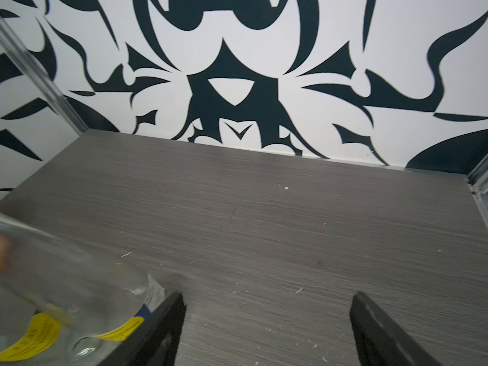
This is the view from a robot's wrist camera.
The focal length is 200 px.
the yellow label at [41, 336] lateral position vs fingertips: left by 10.5 inches
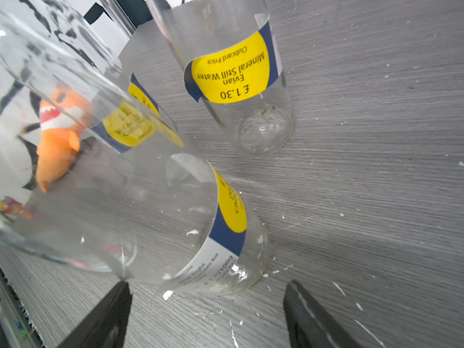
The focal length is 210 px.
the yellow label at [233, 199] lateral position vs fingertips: right by 0.5 inches
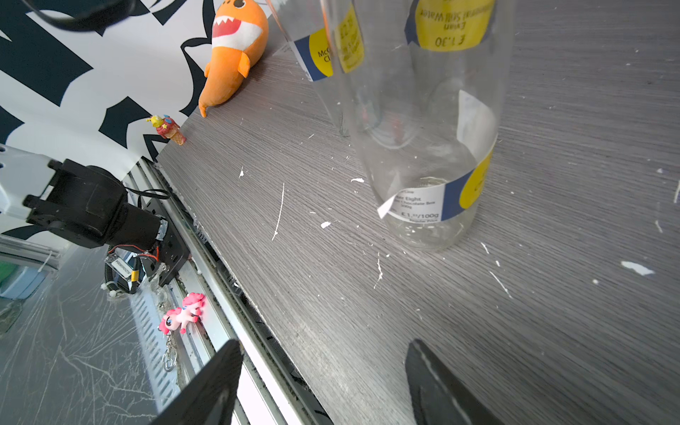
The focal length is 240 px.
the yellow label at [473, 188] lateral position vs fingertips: right by 3.1 inches
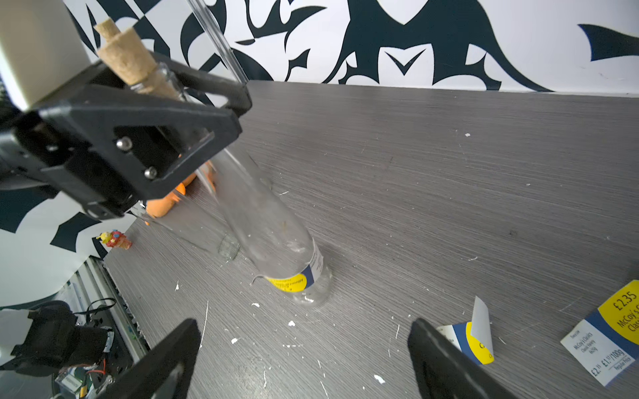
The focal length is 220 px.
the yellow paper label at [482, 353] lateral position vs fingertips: right by 7.0 inches
